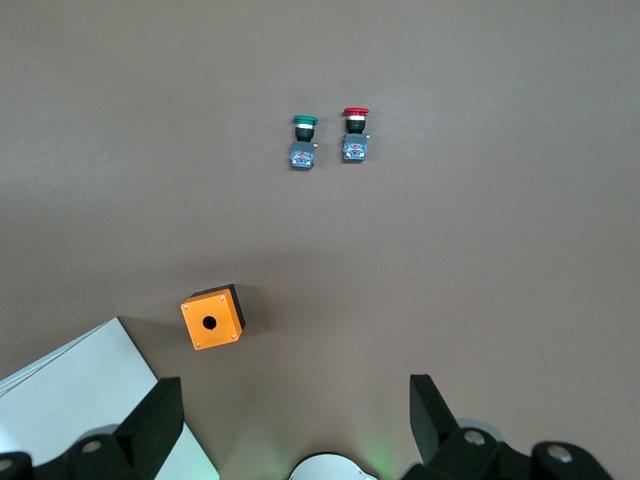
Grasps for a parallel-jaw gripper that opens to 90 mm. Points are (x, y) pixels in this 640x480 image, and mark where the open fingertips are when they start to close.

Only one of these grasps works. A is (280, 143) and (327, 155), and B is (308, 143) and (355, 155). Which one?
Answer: A

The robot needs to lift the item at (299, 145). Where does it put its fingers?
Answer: [[287, 140], [321, 144]]

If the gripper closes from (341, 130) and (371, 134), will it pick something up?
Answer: Yes

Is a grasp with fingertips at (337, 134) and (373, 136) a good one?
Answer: Yes

